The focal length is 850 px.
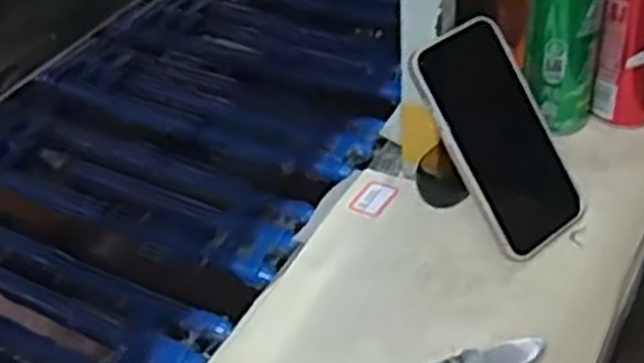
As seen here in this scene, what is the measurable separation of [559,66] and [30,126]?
507mm

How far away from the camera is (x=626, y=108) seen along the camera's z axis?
714 mm

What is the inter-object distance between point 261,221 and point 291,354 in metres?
0.209

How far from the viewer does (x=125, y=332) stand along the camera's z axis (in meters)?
0.656

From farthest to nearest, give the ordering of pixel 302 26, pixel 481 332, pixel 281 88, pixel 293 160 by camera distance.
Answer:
1. pixel 302 26
2. pixel 281 88
3. pixel 293 160
4. pixel 481 332

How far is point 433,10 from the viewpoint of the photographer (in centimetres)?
58.0

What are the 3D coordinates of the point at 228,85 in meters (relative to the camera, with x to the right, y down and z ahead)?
(-0.098, -0.102, 0.908)

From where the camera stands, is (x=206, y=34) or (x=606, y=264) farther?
(x=206, y=34)

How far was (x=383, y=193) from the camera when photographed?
0.654m

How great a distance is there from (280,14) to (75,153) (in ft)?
1.084

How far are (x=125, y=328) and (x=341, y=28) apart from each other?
1.563 feet

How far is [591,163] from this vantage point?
0.659 m

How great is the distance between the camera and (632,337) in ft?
4.591

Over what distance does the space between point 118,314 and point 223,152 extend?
20.8 centimetres

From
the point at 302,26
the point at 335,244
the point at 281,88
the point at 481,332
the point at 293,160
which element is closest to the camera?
the point at 481,332

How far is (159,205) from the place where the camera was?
0.761m

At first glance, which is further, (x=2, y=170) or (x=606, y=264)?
(x=2, y=170)

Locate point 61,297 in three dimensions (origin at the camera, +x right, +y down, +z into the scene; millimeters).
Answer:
(-211, 94, 704)

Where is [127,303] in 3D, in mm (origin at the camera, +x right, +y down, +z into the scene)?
(-151, 95, 675)

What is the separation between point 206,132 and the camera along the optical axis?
2.791 feet

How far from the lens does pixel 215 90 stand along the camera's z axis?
0.902 metres

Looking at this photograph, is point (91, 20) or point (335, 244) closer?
point (335, 244)

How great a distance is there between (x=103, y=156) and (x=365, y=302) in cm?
35.0
